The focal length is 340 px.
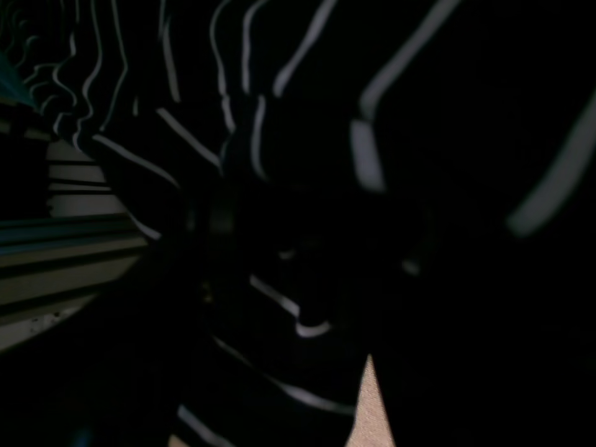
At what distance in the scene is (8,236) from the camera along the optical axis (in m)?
0.23

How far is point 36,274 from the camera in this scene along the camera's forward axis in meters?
0.23

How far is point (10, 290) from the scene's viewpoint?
22.5 centimetres

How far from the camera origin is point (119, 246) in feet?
0.89

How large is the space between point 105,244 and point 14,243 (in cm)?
5.7

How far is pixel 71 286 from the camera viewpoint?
0.25m

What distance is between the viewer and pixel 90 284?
0.26 metres

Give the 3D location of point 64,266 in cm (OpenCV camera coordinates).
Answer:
(-17.6, 3.2, 24.7)

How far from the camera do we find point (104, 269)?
0.27 meters

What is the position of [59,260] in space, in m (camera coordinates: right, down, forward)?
(-0.177, 0.027, 0.243)

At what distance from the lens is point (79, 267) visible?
25.5cm

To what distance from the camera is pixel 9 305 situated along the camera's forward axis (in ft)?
0.74

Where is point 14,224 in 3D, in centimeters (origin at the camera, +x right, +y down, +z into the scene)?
(-21.2, 0.1, 24.4)
